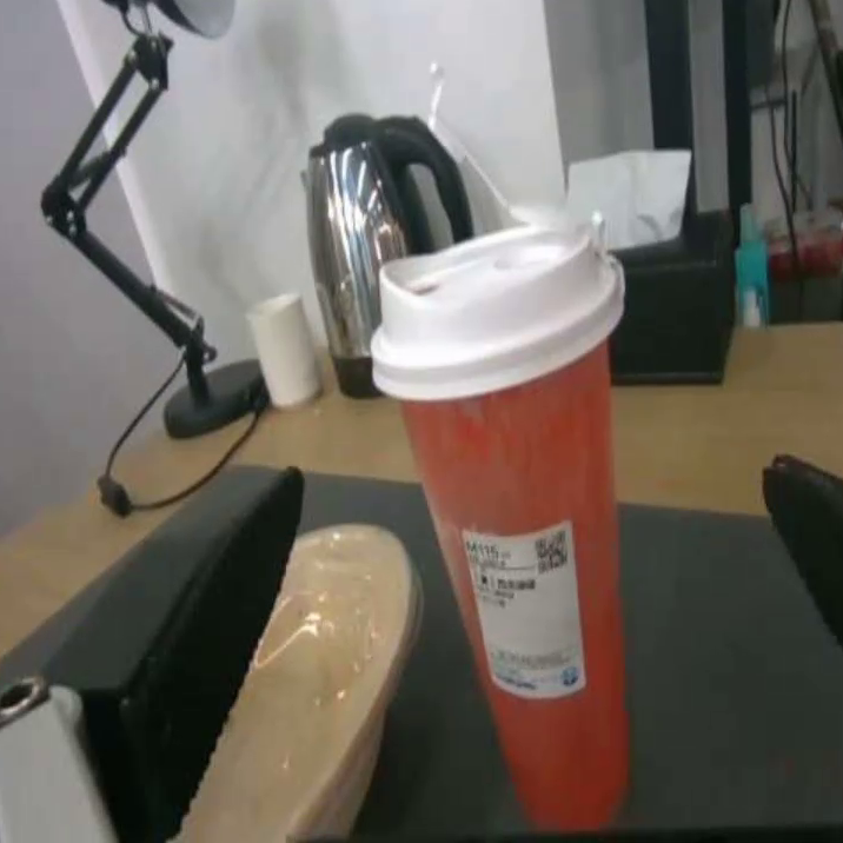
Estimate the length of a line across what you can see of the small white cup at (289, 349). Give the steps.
True span ≈ 6.6 cm
Edges: (259, 358), (314, 343)
Span in pixels = √((314 − 259)² + (358 − 343)²) = 57 px
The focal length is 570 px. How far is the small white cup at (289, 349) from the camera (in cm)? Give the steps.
Distance = focal length × true span ÷ span in pixels = 570 × 6.6 ÷ 57 = 66.0 cm
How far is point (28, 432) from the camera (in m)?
0.991
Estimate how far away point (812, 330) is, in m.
0.569
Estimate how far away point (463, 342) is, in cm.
17.2
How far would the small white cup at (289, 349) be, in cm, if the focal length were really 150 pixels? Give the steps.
Distance = focal length × true span ÷ span in pixels = 150 × 6.6 ÷ 57 = 17.4 cm
